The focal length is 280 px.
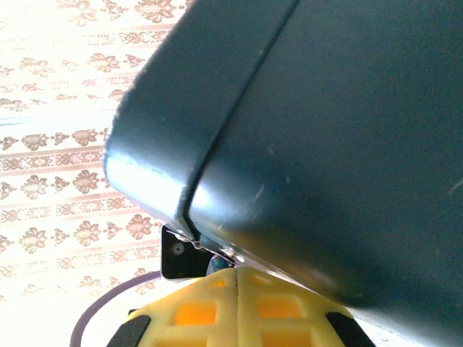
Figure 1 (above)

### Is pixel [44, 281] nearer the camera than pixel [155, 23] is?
no

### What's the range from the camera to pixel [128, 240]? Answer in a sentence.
In camera coordinates, pixel [128, 240] has a depth of 75.7 cm.

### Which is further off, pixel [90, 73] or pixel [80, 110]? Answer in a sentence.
Of pixel [90, 73] and pixel [80, 110], the camera is farther from pixel [80, 110].

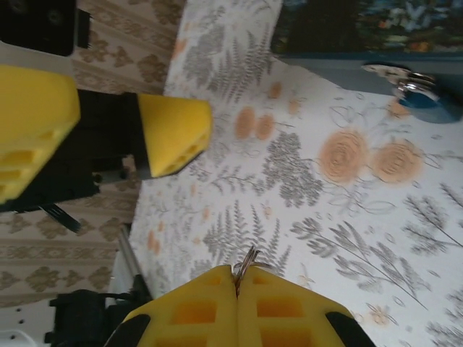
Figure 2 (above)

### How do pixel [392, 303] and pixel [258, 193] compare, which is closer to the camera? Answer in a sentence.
Between pixel [258, 193] and pixel [392, 303], the nearer to the camera turns out to be pixel [392, 303].

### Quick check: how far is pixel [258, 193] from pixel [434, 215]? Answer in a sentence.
The distance of pixel [258, 193] from pixel [434, 215] is about 16.3 cm.

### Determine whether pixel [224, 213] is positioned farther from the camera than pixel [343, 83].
yes

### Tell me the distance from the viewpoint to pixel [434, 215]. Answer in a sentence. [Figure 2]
Pixel [434, 215] sits 15.9 cm from the camera.

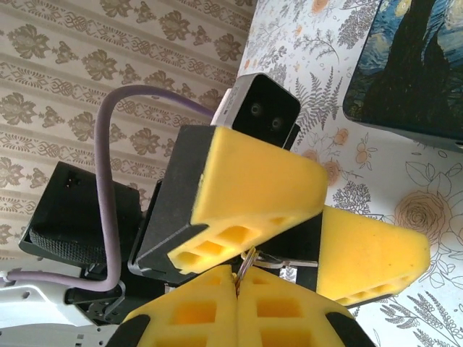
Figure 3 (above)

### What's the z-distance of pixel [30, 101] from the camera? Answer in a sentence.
From the viewpoint of this photo, pixel [30, 101] is 60.2 cm away.

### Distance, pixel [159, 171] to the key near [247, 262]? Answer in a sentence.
Pixel [159, 171] and the key near [247, 262] sit about 66.5 cm from each other.

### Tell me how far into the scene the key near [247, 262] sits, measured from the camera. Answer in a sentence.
In this image, the depth of the key near [247, 262] is roughly 8.9 cm.

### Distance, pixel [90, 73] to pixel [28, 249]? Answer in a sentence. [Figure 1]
A straight line from pixel [90, 73] to pixel [28, 249] would be 48.3 cm long.

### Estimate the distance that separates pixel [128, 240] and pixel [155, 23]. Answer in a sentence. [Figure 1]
Pixel [155, 23] lies at a distance from pixel [128, 240] of about 53.3 cm.

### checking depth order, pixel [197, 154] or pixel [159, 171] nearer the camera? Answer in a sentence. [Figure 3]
Pixel [197, 154] and pixel [159, 171] differ in depth, and the closer of them is pixel [197, 154].

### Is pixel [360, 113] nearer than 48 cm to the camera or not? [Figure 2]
yes

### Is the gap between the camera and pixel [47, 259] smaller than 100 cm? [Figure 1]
yes

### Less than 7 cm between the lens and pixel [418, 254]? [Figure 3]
no

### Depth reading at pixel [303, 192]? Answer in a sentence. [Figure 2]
The range from the camera to pixel [303, 192] is 24.4 cm.

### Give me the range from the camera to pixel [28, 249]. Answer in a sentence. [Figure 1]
In camera coordinates, pixel [28, 249] has a depth of 72.6 cm.

